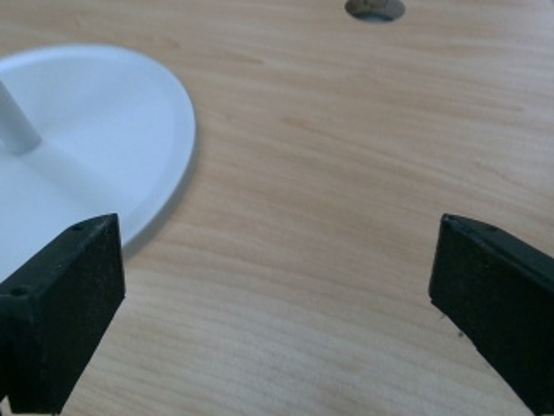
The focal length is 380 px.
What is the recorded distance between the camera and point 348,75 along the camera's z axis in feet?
0.89

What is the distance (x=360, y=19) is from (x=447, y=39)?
2.66 inches

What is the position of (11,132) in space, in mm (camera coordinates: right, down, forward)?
(-153, -43, 202)

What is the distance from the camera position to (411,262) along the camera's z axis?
0.19 m

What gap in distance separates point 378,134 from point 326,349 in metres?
0.14

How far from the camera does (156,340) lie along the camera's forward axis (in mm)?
164

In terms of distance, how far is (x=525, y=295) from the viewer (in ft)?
0.25

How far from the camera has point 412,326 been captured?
0.559 feet

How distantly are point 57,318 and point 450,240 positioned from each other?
0.287 feet

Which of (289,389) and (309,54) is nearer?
(289,389)

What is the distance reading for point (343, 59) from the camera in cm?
28.1

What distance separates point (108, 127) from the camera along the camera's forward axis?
0.23m

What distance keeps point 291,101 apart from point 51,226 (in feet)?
0.54

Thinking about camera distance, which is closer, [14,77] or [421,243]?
[421,243]

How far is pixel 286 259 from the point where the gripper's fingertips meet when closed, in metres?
0.08

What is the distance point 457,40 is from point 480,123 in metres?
0.09

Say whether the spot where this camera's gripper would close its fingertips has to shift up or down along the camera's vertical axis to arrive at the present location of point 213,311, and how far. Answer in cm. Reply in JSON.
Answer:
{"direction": "down", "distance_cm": 3.9}

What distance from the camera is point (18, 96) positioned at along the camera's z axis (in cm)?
24.2

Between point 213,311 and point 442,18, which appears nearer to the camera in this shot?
point 213,311

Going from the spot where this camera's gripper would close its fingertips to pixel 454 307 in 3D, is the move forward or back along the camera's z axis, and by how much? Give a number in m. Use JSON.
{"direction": "back", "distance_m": 0.018}

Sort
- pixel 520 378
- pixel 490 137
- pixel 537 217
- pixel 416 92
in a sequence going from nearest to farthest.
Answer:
pixel 520 378 < pixel 537 217 < pixel 490 137 < pixel 416 92

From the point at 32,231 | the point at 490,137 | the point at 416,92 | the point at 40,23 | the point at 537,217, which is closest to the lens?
the point at 32,231

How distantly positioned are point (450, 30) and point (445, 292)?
27.6 cm

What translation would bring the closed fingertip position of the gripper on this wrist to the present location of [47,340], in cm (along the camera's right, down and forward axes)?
(-3.9, 1.5, -5.1)

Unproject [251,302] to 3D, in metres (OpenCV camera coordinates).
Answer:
(-0.012, 0.044, 0.175)

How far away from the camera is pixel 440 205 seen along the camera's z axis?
8.19 inches

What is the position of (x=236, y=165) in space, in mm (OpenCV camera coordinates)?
(-25, -25, 222)
